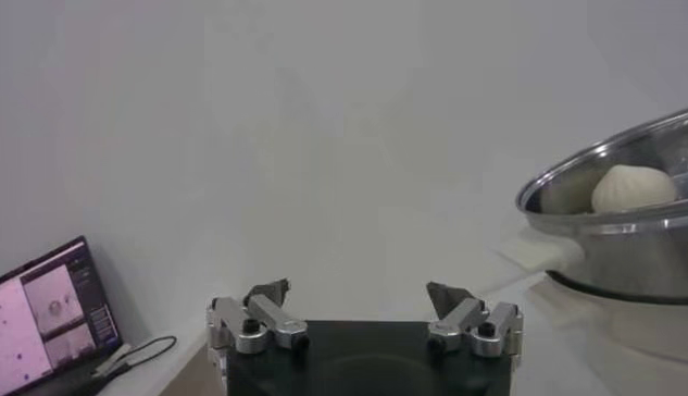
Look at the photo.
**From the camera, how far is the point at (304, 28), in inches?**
26.7 inches

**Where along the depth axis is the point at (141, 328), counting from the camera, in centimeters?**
77.5 centimeters

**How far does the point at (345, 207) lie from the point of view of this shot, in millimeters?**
705 millimeters

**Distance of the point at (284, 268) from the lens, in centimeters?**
72.8 centimeters

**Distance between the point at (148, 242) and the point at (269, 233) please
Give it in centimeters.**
26.6 centimeters

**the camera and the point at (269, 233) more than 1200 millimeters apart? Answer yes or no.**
No

